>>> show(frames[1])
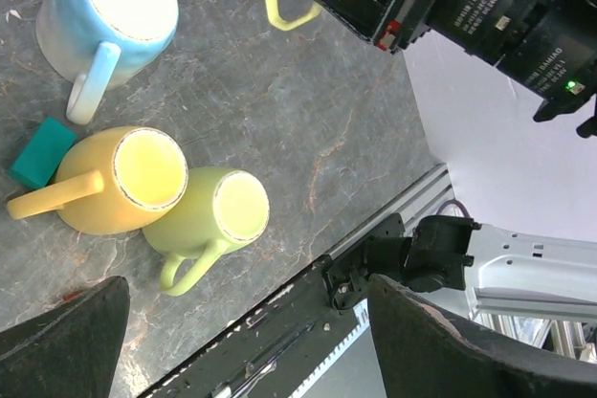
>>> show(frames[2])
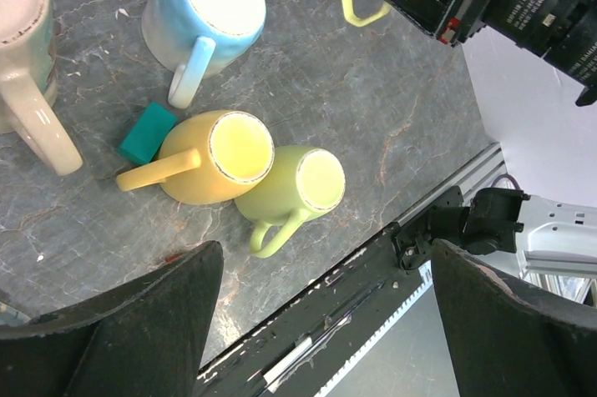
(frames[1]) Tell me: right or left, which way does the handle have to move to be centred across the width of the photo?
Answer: Right
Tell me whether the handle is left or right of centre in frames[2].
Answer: Left
